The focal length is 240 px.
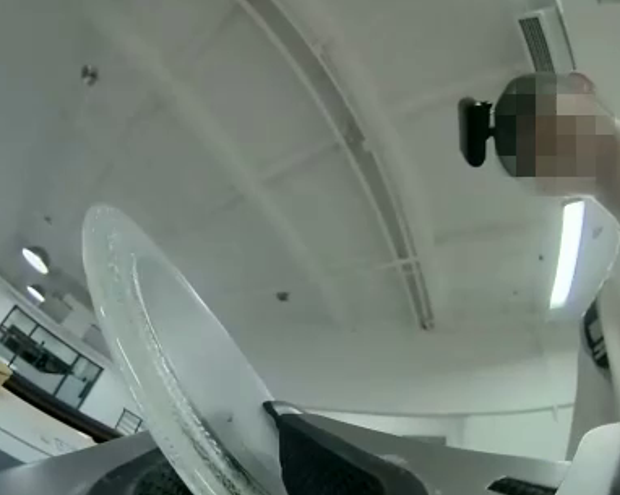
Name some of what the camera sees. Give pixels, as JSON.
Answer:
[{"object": "plate", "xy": [177, 370]}]

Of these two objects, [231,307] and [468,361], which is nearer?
[468,361]

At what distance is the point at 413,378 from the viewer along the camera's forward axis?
298.8cm

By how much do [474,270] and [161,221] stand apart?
4.164 metres

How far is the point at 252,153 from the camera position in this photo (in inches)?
98.25

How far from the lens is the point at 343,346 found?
149.27 inches

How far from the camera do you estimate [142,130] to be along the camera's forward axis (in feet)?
7.650

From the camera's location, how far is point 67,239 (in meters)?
3.168

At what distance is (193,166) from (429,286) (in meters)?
3.126

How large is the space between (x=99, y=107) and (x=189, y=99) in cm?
116.7

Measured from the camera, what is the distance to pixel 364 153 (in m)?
2.258

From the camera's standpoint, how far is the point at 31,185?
2.484 metres

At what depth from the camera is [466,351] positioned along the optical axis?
2.955 metres

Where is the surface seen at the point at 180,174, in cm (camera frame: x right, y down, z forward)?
(-150.0, -94.2, 270.3)

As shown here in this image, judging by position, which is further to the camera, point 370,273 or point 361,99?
point 370,273

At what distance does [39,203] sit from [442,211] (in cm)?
590.8

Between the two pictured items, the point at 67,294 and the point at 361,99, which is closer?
the point at 361,99

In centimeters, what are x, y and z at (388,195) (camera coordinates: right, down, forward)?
(75.5, -50.3, 242.9)
